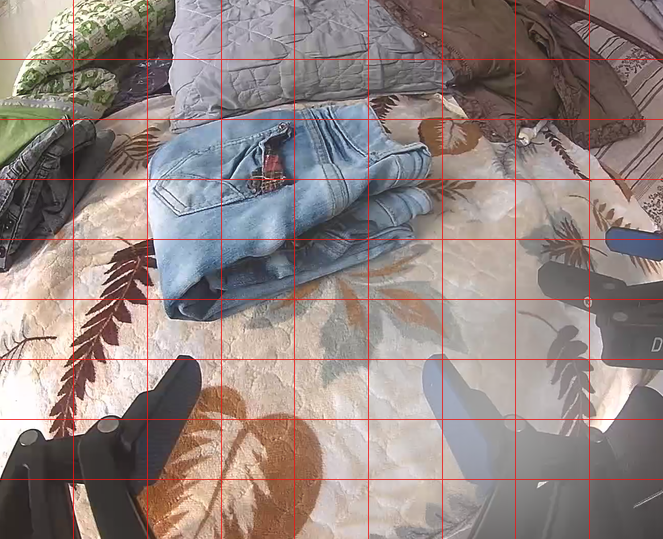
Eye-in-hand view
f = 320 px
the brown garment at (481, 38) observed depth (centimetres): 36
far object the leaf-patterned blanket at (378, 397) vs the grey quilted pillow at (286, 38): grey quilted pillow
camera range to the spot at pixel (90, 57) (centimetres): 37
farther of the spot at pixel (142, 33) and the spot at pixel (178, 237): spot at pixel (142, 33)
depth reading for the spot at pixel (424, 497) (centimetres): 15
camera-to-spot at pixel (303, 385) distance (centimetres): 19
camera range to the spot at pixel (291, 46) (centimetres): 41
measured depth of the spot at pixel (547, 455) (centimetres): 6
